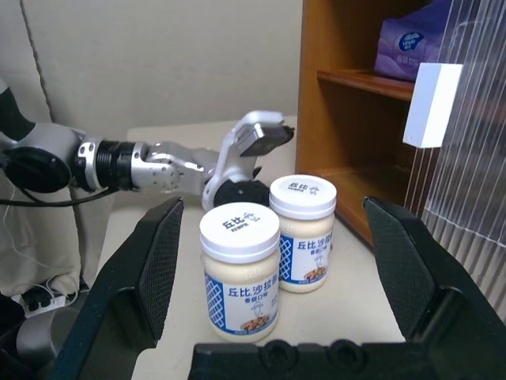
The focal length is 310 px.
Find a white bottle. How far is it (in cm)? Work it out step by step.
Pixel: (239, 233)
Endpoints: (205, 272), (277, 272)
Size in pixels = 277 - 205 = 72 px
Physical size ≈ 4.9 cm
Depth = focal length × physical size / size in pixels = 310 × 4.9 / 72 = 21.1 cm
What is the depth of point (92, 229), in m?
1.048
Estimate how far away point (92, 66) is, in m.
0.828
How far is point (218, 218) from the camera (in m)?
0.217
